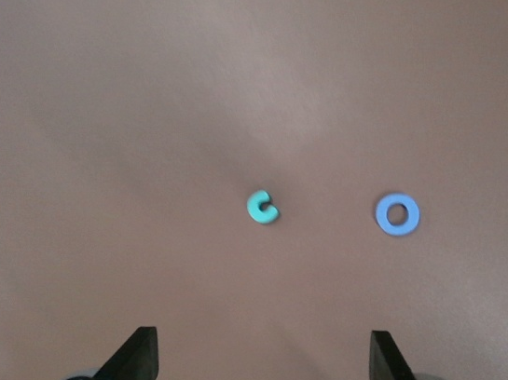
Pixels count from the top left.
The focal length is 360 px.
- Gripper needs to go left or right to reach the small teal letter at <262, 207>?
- Left.
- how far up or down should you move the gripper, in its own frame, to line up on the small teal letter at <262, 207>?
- Up: 0.053 m.
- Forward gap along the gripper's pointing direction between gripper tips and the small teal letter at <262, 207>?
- 0.144 m.
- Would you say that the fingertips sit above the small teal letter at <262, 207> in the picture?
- No.
